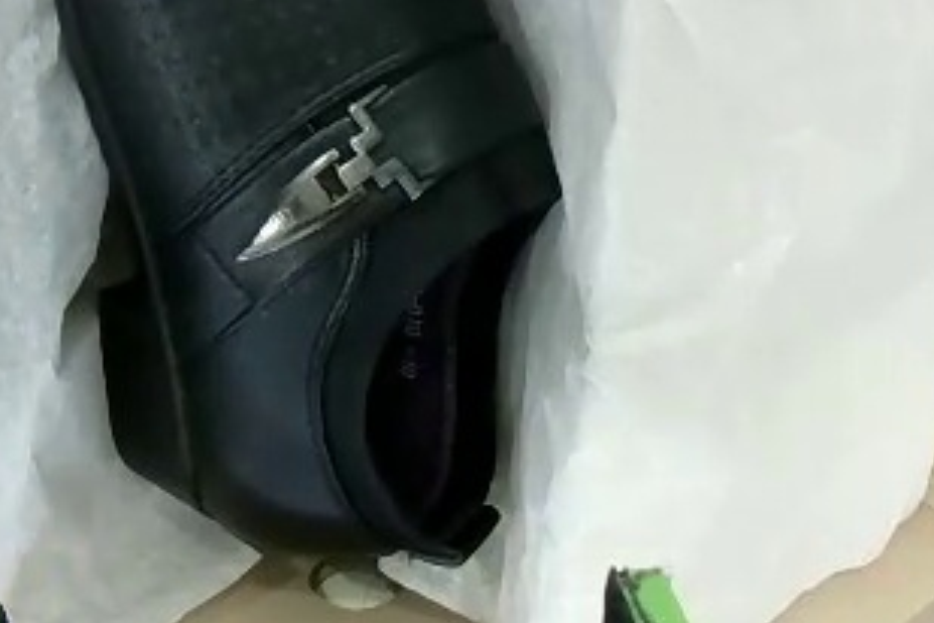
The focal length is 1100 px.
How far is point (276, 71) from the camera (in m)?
0.234
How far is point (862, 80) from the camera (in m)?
0.238
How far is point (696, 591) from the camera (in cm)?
28.3
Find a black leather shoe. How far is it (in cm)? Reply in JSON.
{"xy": [315, 116], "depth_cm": 23.6}
